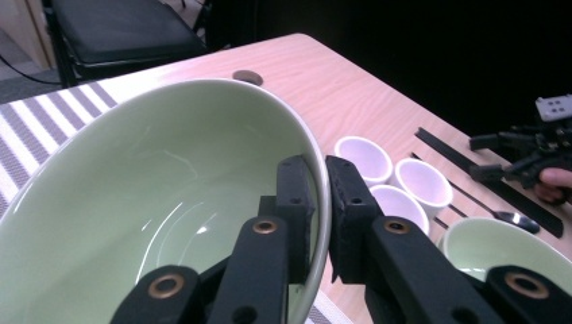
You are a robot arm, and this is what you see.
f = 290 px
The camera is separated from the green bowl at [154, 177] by 17 cm.
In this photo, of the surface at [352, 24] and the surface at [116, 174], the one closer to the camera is the surface at [116, 174].
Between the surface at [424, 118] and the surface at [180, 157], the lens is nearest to the surface at [180, 157].
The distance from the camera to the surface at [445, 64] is 102 cm.
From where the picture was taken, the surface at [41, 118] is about 32 cm away.
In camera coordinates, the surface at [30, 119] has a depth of 31 cm.
